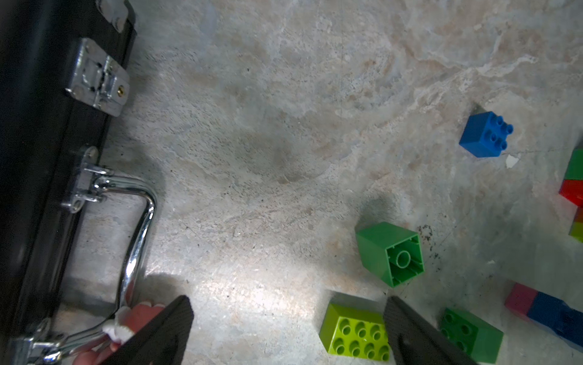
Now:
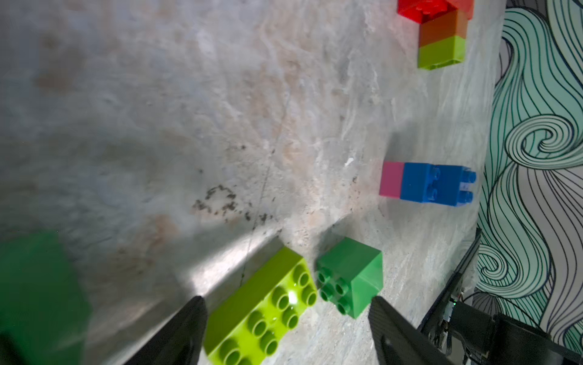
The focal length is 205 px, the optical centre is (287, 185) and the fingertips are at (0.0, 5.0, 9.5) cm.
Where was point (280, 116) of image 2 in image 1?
[465, 213]
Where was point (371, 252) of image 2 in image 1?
[493, 327]
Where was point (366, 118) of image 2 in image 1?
[513, 244]
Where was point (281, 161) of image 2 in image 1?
[456, 234]
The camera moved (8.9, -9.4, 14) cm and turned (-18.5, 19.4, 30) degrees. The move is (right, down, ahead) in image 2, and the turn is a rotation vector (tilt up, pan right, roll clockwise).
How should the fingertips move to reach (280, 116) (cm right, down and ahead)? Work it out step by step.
Match in image 1: (465, 213)
Lens distortion: small
With the camera's turn undone = (465, 213) rotated by (18.5, -19.4, -30) degrees = (354, 84)
Parallax in x = 354 - 280 = 74 px
Pixels from centre = 354 - 287 = 67 px
Depth = (focal length * move right - pixels from centre * move ahead) / parallax = (205 * 8.9 - 67 * 14) / 74 = (1824.5 - 938) / 74 = 886.5 / 74 = 12.0 cm
Right of the camera ≈ -0.5 cm
Down from the camera ≈ -3.8 cm
Offset = (right, down, depth) - fingertips = (-0.5, -3.8, 12.0) - (0.0, 5.0, 9.5) = (-0.5, -8.8, 2.5) cm
Would closing now pinch that exact spot? no
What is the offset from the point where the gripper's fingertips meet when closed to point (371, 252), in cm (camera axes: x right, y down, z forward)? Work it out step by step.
Match in image 1: (493, 327)
Lens distortion: small, but non-square pixels can throw off triangulation
Depth by eye ≈ 15.4 cm
Right of the camera ≈ 6.3 cm
Down from the camera ≈ 4.6 cm
Offset = (right, down, depth) - fingertips = (6.3, 4.6, 15.4) - (0.0, 5.0, 9.5) = (6.3, -0.4, 5.9) cm
Would closing now pinch that exact spot? no
